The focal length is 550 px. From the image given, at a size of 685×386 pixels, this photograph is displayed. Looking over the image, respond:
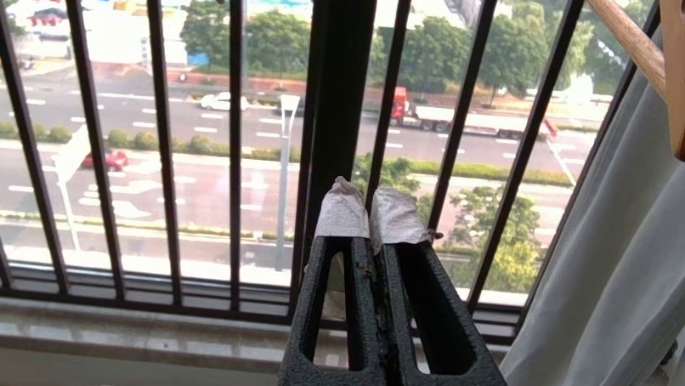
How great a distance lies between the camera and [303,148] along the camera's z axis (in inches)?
40.29

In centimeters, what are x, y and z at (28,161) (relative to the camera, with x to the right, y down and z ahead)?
(-59.3, -5.8, 102.5)

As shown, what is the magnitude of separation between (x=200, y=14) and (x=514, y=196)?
0.64m

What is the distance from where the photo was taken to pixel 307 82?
3.097 feet

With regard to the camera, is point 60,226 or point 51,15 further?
point 60,226

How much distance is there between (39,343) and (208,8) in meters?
0.81

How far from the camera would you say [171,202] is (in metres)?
1.07

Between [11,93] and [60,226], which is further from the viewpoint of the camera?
[60,226]

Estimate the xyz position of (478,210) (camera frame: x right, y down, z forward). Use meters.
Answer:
(0.266, 0.035, 1.105)

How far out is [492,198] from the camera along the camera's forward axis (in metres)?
1.09

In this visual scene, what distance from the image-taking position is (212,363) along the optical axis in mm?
1185

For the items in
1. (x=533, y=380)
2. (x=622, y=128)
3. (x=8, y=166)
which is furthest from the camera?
(x=8, y=166)

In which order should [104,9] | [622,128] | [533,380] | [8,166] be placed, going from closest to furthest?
[622,128] < [533,380] < [104,9] < [8,166]

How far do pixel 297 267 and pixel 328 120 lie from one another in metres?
0.36

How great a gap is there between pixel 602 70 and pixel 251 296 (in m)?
0.83

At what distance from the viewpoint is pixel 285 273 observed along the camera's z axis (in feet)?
4.08

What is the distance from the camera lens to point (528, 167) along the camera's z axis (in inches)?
41.26

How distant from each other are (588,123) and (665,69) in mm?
863

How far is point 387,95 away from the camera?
37.26 inches

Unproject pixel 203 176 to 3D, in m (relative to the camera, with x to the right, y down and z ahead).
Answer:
(-0.270, -0.031, 1.070)

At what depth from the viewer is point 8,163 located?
3.455ft

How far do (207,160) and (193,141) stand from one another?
4.6cm

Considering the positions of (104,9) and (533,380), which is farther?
(104,9)
